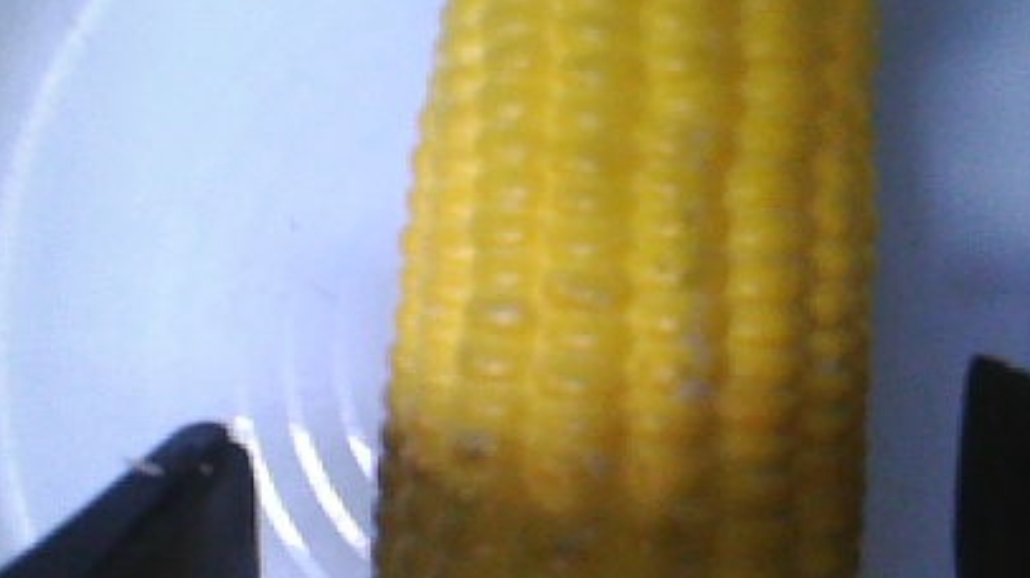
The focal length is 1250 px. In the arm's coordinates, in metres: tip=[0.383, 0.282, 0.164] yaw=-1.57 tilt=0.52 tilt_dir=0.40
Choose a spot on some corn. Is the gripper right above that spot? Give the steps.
Corn: pixel (638, 221)
Where the gripper would land: (622, 506)
Gap right in the picture ≈ 0.005 m
Gap up in the picture ≈ 0.026 m
Picture right, in the arm's axes = (cos(yaw), sin(yaw)) = (cos(-1.57), sin(-1.57)) = (0.001, -1.000)
Picture up, in the arm's axes = (-sin(yaw), cos(yaw)) = (1.000, 0.001)
Move = gap right · picture right + gap up · picture up = 0.005 · (0.001, -1.000) + 0.026 · (1.000, 0.001) = (0.026, -0.005) m
Target = tip + move = (0.383, 0.282) + (0.026, -0.005) = (0.409, 0.277) m
Length of the move = √(0.026² + (-0.005)²) = 0.026 m
Lined up (within 0.02 m)? 0.026 ≥ 0.02, so no
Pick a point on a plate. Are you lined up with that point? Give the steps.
Plate: pixel (95, 168)
Where the gripper would land: (622, 506)
Gap right in the picture ≈ -0.077 m
Gap up in the picture ≈ 0.039 m
Picture right, in the arm's axes = (cos(yaw), sin(yaw)) = (cos(-1.57), sin(-1.57)) = (0.001, -1.000)
Picture up, in the arm's axes = (-sin(yaw), cos(yaw)) = (1.000, 0.001)
Move = gap right · picture right + gap up · picture up = -0.077 · (0.001, -1.000) + 0.039 · (1.000, 0.001) = (0.039, 0.077) m
Target = tip + move = (0.383, 0.282) + (0.039, 0.077) = (0.422, 0.359) m
Length of the move = √(0.039² + 0.077²) = 0.086 m
Lined up (within 0.02 m)? 0.086 ≥ 0.02, so no
